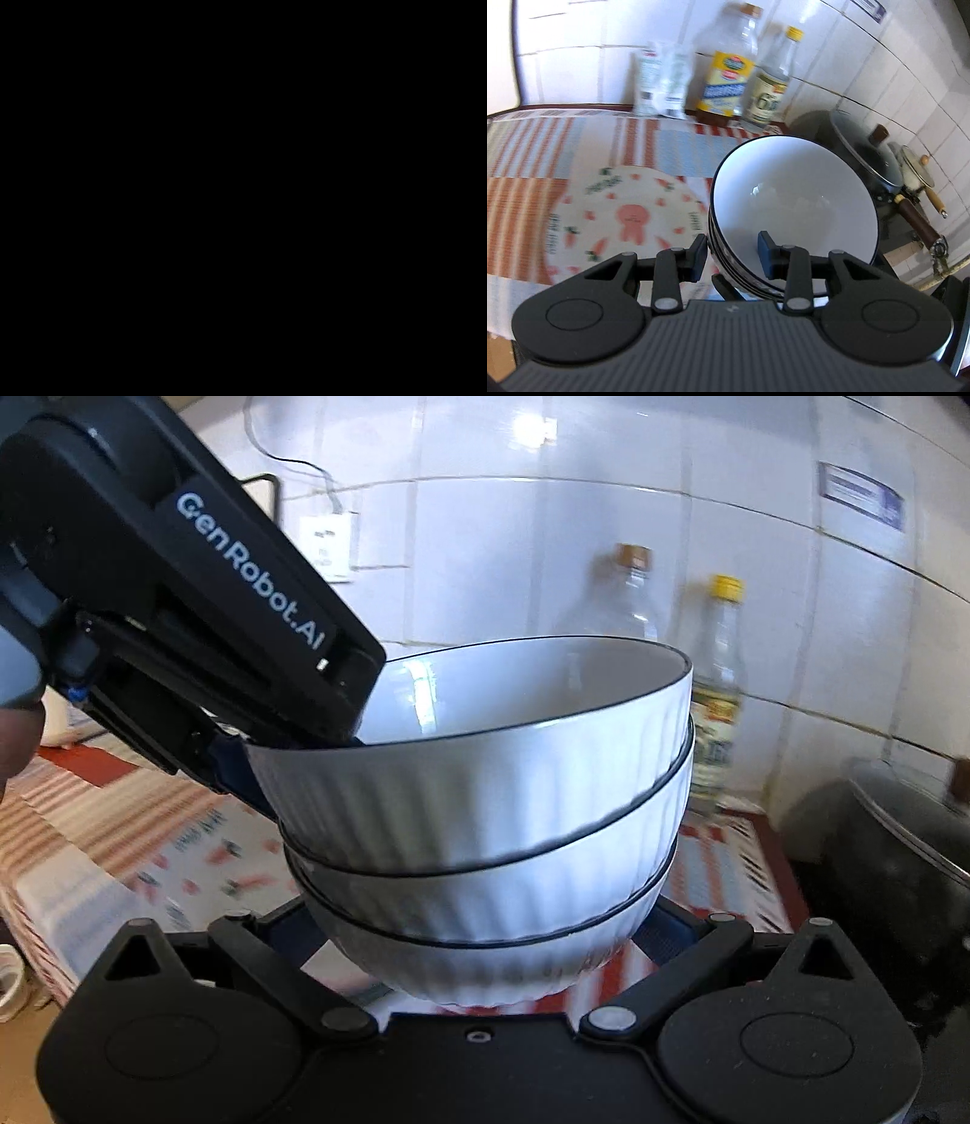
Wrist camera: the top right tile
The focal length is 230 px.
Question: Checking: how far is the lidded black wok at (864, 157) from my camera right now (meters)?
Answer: 0.392 meters.

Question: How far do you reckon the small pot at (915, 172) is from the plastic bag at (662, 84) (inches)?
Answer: 31.6 inches.

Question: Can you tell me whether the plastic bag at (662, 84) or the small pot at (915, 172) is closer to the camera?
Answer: The plastic bag.

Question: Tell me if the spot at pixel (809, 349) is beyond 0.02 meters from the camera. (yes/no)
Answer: Yes.

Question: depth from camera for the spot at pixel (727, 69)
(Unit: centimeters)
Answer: 36.5 centimeters.

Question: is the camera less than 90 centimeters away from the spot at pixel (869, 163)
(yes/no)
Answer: Yes.

